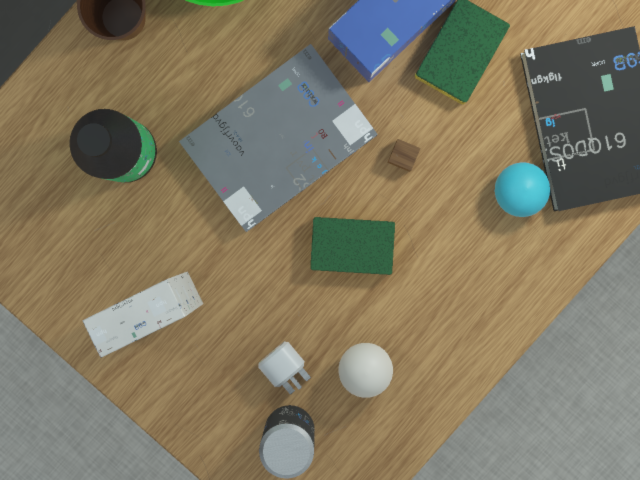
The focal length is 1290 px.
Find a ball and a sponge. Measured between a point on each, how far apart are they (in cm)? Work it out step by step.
Ball: at (522, 189), depth: about 131.8 cm
Sponge: at (352, 245), depth: about 135.1 cm
Offset in the image plane: about 18.2 cm
Depth offset = 135.1 - 131.8 = 3.3 cm
Distance = sqrt(offset in the image plane^2 + depth offset^2) = sqrt(18.2^2 + 3.3^2) = 18.5 cm
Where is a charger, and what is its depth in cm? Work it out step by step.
Pixel: (283, 367)
Opposite edges: (271, 352), (300, 387)
Size in pixels = sqrt((300 - 271)^2 + (387 - 352)^2) = 45 px
Actual size: about 4.9 cm
Depth = focal length * actual size / size in pixels = 1290 * 4.9 / 45 = 140.5 cm
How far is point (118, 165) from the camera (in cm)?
122.7
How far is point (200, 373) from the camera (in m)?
1.378
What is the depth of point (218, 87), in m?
1.374
